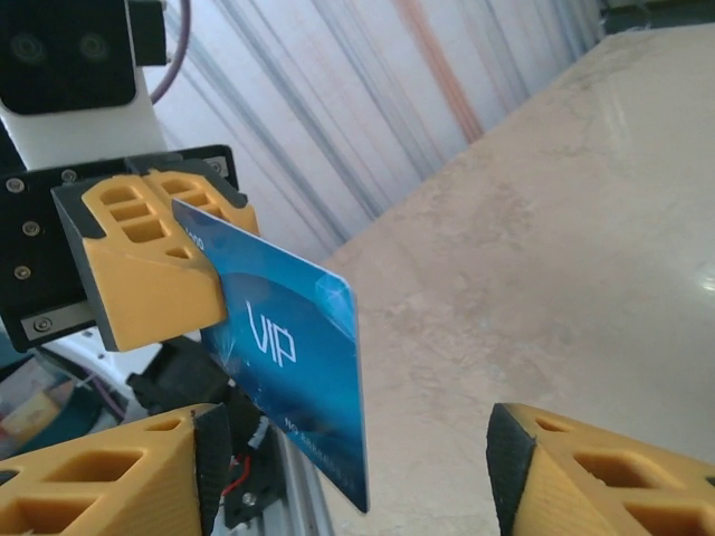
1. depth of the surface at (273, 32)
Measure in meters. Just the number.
0.635
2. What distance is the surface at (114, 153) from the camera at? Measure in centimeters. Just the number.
16.8
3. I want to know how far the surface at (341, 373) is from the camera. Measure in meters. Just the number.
0.080
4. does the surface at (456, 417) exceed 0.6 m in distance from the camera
No.
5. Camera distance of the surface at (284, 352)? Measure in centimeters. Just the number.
9.7
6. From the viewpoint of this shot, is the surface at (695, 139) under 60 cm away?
Yes.
